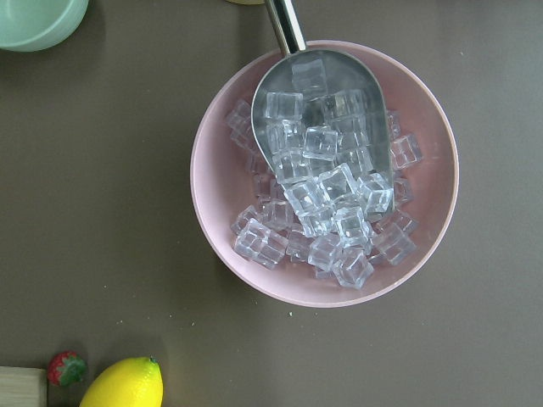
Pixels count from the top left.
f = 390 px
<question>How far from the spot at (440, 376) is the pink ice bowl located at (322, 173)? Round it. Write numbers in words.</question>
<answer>twenty-five centimetres</answer>
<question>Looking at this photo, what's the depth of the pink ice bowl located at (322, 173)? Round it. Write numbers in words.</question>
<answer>thirty centimetres</answer>
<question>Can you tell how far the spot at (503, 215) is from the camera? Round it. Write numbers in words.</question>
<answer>thirty-eight centimetres</answer>
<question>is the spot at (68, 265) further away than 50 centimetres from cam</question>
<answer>no</answer>
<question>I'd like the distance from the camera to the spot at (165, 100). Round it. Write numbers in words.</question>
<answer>forty centimetres</answer>
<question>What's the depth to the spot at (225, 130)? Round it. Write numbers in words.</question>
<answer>thirty-three centimetres</answer>
